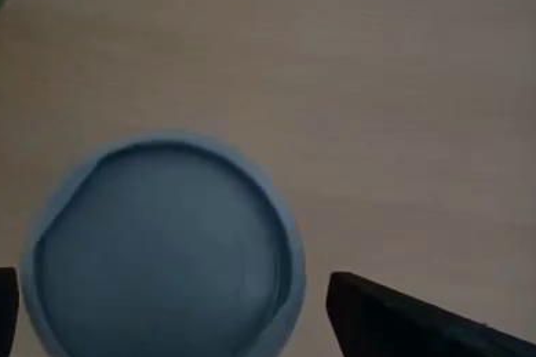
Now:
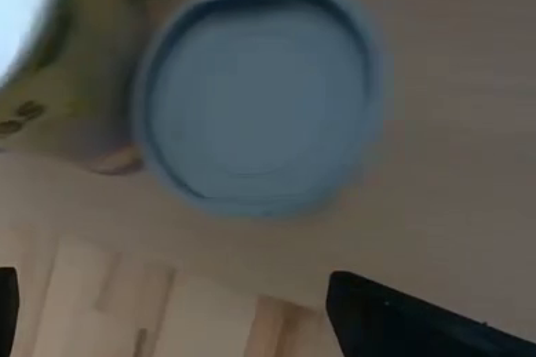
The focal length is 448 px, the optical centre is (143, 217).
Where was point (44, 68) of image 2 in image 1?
out of view
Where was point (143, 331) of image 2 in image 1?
out of view
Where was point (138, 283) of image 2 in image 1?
out of view
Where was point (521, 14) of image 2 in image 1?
[264, 76]
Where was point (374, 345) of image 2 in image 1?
on the gripper
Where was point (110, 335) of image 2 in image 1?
out of view
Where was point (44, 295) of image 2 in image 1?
out of view
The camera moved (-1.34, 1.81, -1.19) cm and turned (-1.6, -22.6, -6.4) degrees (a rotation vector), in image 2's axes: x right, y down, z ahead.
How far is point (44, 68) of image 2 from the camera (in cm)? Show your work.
In image 1: out of view, so can't triangulate
Estimated depth ≈ 9.8 cm
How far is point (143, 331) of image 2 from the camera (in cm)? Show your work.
In image 1: out of view, so can't triangulate
Estimated depth ≈ 22.9 cm
